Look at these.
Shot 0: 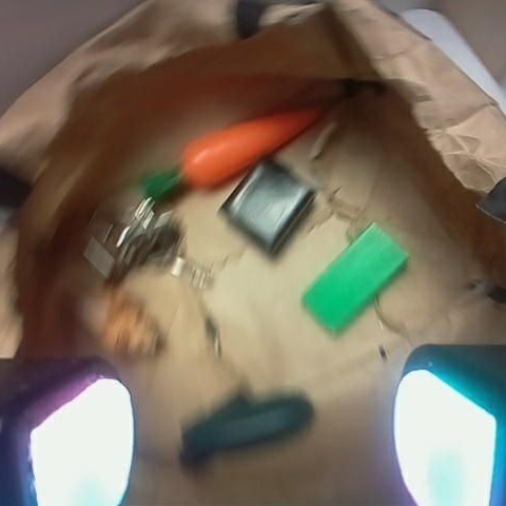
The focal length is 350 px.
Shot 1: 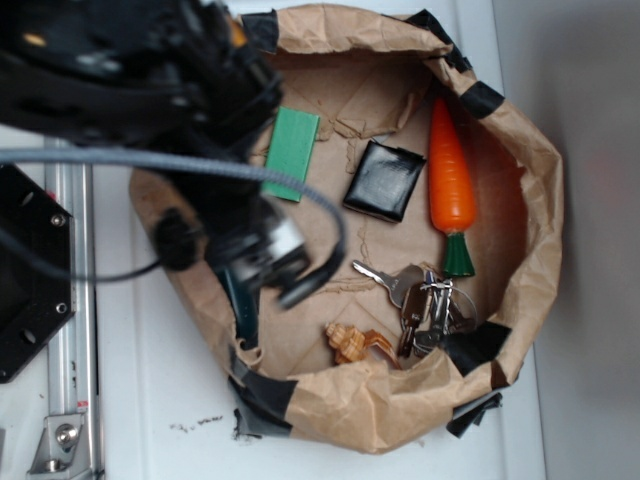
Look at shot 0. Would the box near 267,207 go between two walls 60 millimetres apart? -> Yes.
